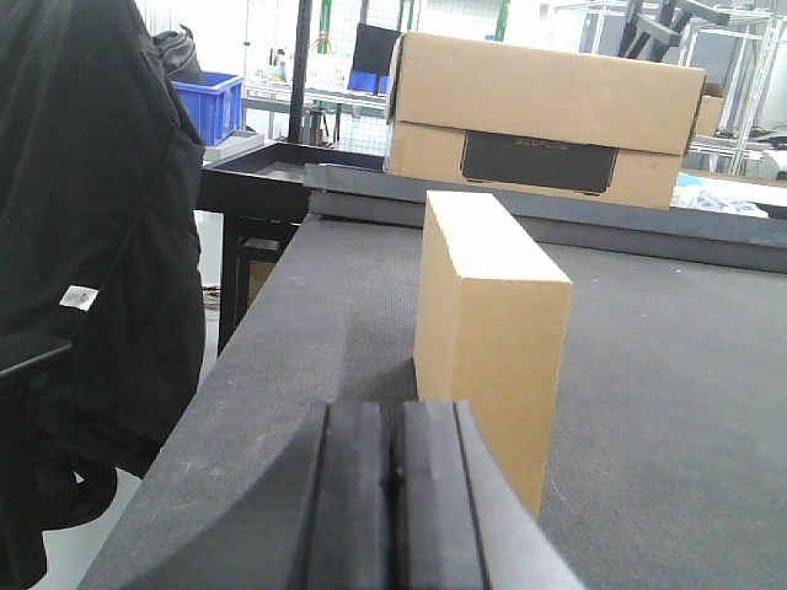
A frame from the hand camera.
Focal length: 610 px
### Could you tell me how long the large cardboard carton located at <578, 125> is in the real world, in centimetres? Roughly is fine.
48 cm

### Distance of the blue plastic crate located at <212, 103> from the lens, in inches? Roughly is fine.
63 in

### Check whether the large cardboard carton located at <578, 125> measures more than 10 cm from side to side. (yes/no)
yes

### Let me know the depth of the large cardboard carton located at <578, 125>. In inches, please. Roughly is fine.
38 in

